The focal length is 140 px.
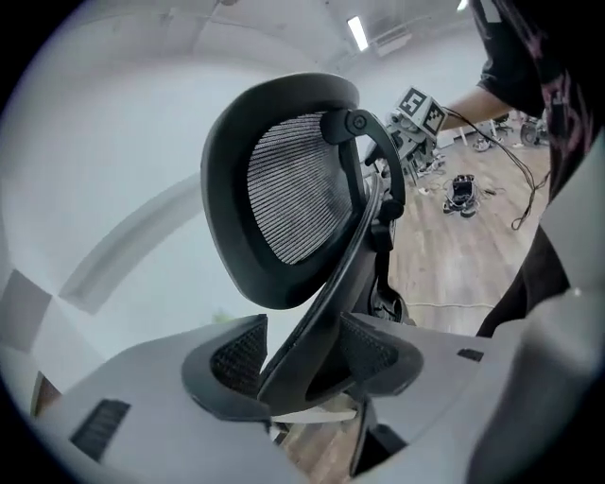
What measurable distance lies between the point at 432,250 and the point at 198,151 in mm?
1987

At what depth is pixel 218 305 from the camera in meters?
0.725

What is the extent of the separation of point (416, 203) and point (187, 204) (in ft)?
8.168

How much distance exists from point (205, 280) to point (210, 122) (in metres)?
1.056

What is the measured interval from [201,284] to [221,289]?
0.121 meters

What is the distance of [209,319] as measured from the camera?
0.666 metres

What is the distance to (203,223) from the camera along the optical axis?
760 mm

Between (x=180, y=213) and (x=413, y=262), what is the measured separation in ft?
6.070

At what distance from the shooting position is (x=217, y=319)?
0.697 metres

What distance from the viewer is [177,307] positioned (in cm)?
56.7

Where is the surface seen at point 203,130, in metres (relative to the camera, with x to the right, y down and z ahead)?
(-0.650, -0.728, 0.676)

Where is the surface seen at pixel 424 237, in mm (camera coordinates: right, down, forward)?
(1275, -46, 1230)

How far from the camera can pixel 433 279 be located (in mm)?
896

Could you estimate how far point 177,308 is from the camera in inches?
22.30

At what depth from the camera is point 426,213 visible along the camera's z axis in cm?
142.6

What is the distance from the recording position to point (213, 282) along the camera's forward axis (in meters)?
0.737

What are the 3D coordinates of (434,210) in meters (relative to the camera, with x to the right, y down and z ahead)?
(1.617, -0.393, 1.372)
